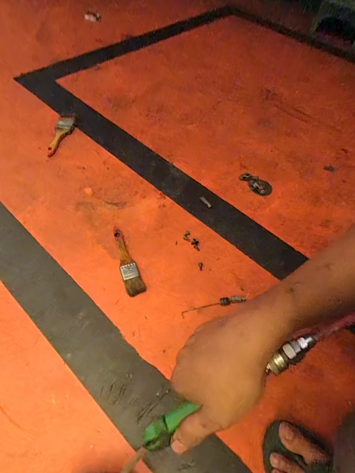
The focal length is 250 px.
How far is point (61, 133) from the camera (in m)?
0.77
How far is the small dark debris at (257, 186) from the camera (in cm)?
68.6
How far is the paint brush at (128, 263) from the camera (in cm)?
54.9
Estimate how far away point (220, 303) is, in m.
0.50
